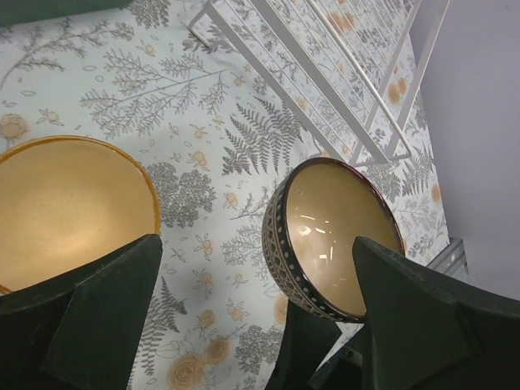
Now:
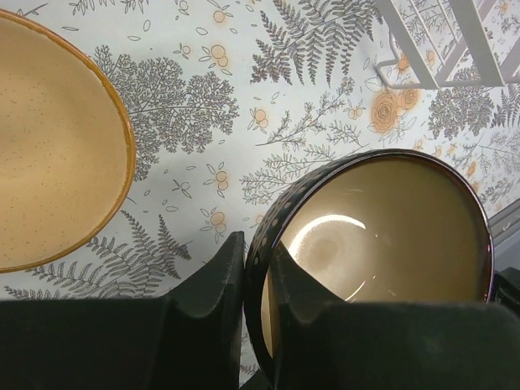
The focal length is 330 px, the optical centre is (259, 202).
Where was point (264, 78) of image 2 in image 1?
[231, 171]
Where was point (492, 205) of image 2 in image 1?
[422, 257]
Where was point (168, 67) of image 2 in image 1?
[166, 168]
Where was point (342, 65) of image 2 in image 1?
[284, 159]
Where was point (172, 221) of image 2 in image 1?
[171, 282]
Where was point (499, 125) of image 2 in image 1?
[408, 194]
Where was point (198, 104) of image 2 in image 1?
[187, 192]
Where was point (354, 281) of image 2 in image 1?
hidden
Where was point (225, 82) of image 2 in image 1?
[205, 176]
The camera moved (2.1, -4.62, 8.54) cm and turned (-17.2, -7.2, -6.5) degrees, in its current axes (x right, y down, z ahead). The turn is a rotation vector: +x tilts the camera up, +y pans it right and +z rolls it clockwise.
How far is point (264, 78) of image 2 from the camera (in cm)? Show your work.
In image 1: (231, 171)
Lens distortion: small
With the camera's turn undone = (231, 171) rotated by (17.2, 7.2, 6.5) degrees = (282, 64)
Disparity in x = 282 - 264 = 18 px
Pixels from centre = 282 - 259 = 23 px
Depth = (focal length * move right - pixels from centre * move ahead) / disparity = (330 * 2.1 - 23 * 8.54) / 18 = (693 - 196.42) / 18 = 496.58 / 18 = 27.6 cm
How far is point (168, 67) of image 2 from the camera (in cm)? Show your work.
In image 1: (166, 168)
Lens distortion: small
With the camera's turn undone = (166, 168) rotated by (17.2, 7.2, 6.5) degrees = (214, 55)
Disparity in x = 214 - 168 = 46 px
Pixels from centre = 214 - 259 = -45 px
Depth = (focal length * move right - pixels from centre * move ahead) / disparity = (330 * 2.1 - (-45) * 8.54) / 46 = (693 - (-384.3)) / 46 = 1077.3 / 46 = 23.4 cm
